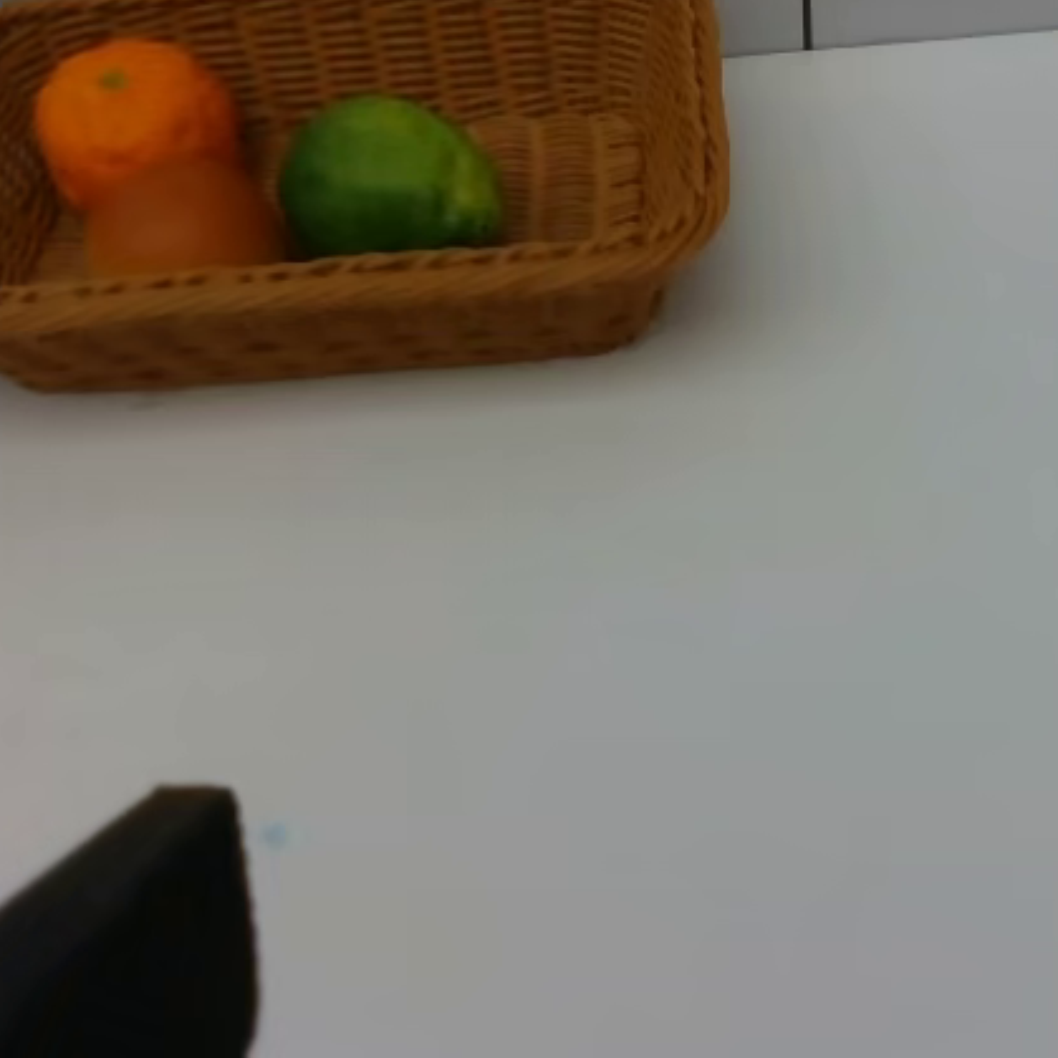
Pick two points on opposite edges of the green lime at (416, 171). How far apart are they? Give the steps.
Real size: about 7.7 cm
Edges: (280, 180), (494, 166)
Size in the image = sqrt((494 - 280)^2 + (180 - 166)^2) = 214 px
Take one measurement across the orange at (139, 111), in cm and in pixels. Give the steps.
Real size: about 7.0 cm
Edges: (38, 142), (222, 87)
Size in the image = sqrt((222 - 38)^2 + (142 - 87)^2) = 192 px
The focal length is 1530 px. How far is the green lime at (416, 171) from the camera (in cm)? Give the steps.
Distance from the camera = focal length * real size / size in the image = 1530 * 7.7 / 214 = 55.1 cm
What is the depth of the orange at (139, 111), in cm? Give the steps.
Distance from the camera = focal length * real size / size in the image = 1530 * 7.0 / 192 = 55.8 cm
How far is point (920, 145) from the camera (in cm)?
65.2
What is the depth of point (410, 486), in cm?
52.8
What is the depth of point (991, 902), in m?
0.41
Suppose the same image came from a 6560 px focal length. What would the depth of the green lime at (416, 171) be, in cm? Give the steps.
Distance from the camera = focal length * real size / size in the image = 6560 * 7.7 / 214 = 236.0 cm
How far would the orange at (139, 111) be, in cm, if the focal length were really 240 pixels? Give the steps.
Distance from the camera = focal length * real size / size in the image = 240 * 7.0 / 192 = 8.8 cm
